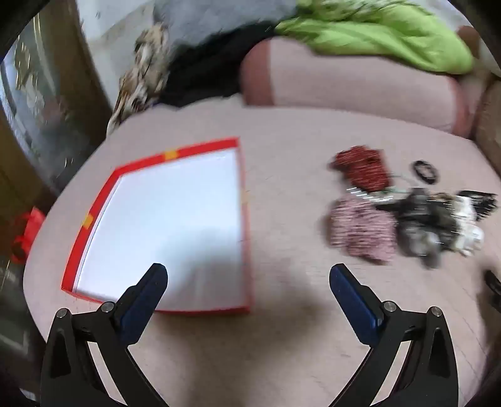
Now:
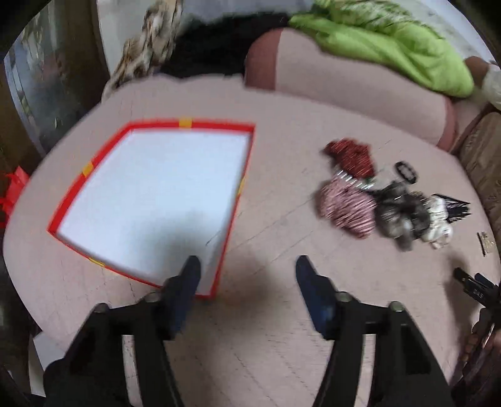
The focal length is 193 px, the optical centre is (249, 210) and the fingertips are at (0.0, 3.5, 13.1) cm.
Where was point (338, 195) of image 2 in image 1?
[351, 217]
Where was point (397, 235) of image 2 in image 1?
[422, 253]
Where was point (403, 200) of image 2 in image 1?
[426, 211]
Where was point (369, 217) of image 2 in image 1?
[389, 237]
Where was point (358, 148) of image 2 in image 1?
[369, 157]
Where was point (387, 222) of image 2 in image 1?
[410, 239]
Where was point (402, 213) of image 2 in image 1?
[426, 226]
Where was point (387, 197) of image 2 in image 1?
[407, 209]
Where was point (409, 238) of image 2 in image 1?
[435, 252]
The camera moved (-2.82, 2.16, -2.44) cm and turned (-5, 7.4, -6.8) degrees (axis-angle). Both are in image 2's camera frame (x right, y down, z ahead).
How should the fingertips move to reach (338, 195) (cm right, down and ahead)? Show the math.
Match in image 1: (351, 217)
Lens distortion: too large to triangulate
Depth by eye ≈ 22.2 cm
Right of the camera ≈ 11.1 cm
Down from the camera ≈ -1.8 cm
Offset = (right, down, depth) − fingertips = (11.1, -1.8, 22.2) − (0.0, 3.5, 13.1) = (11.1, -5.3, 9.1) cm
Would the fingertips close on that exact spot? no
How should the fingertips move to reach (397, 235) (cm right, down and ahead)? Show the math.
Match in image 1: (422, 253)
Lens distortion: too large to triangulate
Depth by eye ≈ 20.3 cm
Right of the camera ≈ 20.1 cm
Down from the camera ≈ 3.4 cm
Offset = (right, down, depth) − fingertips = (20.1, 3.4, 20.3) − (0.0, 3.5, 13.1) = (20.1, -0.1, 7.2) cm
Would the fingertips close on that exact spot? no
